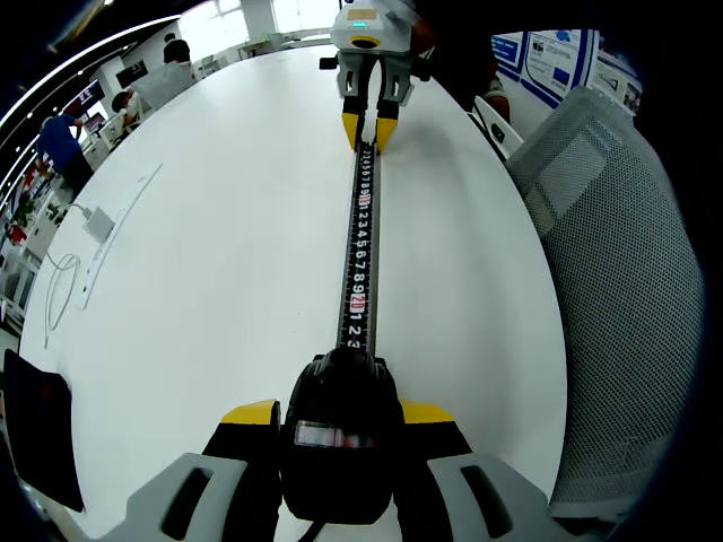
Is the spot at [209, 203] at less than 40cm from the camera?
Yes.
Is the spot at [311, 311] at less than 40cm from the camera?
Yes.
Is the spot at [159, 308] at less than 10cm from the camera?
No.
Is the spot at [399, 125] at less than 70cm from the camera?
Yes.
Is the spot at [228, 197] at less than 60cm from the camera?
Yes.
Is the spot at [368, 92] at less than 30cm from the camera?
No.
